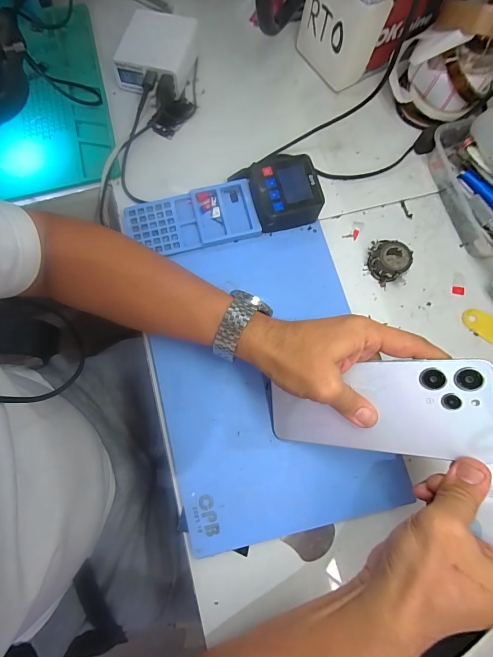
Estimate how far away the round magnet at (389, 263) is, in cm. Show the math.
Edge pixels: (366, 262), (412, 262)
Actual size ≈ 5.3 cm
Apparent size = 412 - 366 = 46 px
Focal length ≈ 310 px
Depth = focal length · actual size / apparent size = 310 · 5.3 / 46 = 35.7 cm
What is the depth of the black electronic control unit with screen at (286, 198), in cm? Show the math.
Edge pixels: (278, 155), (297, 227)
Actual size ≈ 8.5 cm
Apparent size = √((297 - 278)² + (227 - 155)²) = 74 px
Depth = focal length · actual size / apparent size = 310 · 8.5 / 74 = 35.6 cm
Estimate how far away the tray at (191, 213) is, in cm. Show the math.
Edge pixels: (124, 232), (253, 202)
Actual size ≈ 15.4 cm
Apparent size = √((253 - 124)² + (232 - 202)²) = 132 px
Depth = focal length · actual size / apparent size = 310 · 15.4 / 132 = 36.2 cm
